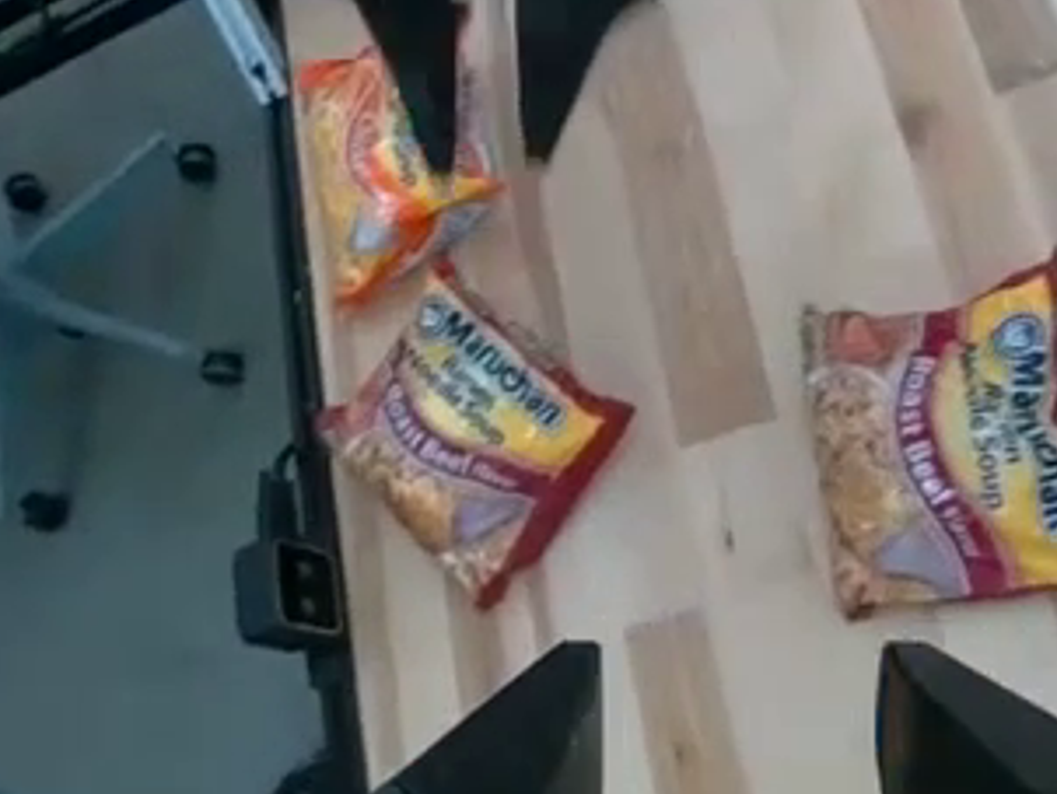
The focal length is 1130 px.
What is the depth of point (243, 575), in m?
0.526
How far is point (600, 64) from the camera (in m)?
0.592
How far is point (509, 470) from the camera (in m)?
0.510
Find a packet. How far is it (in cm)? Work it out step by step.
Location: (953, 410)
Opposite edges: (924, 315), (988, 595)
Span in pixels = √((988 - 924)² + (595 - 315)²) = 287 px
Actual span ≈ 11.4 cm
Distance = focal length · actual span / span in pixels = 1130 · 11.4 / 287 = 44.9 cm
